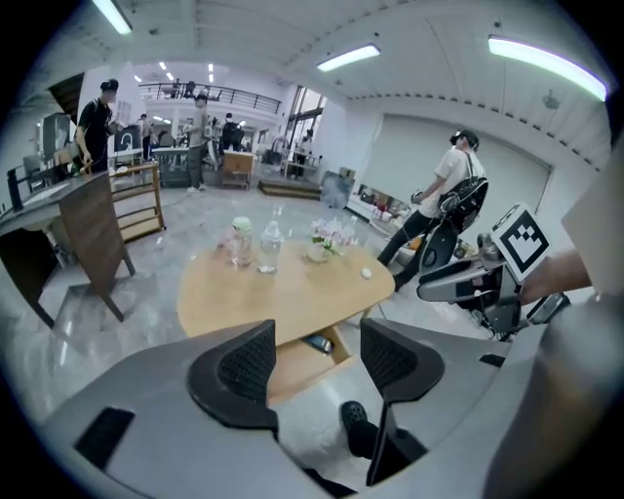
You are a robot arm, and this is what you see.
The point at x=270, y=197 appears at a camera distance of 297 cm.
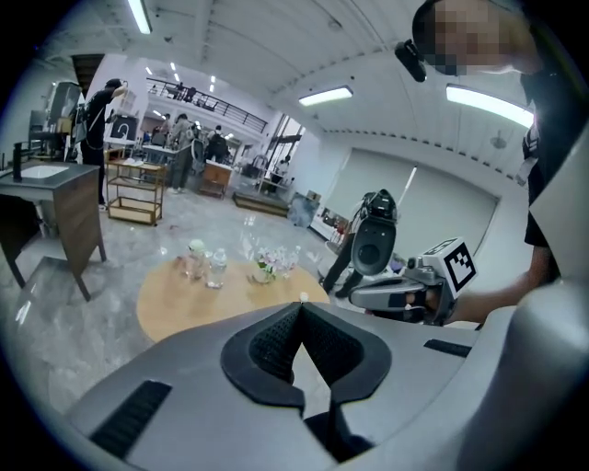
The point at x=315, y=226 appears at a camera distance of 388 cm.
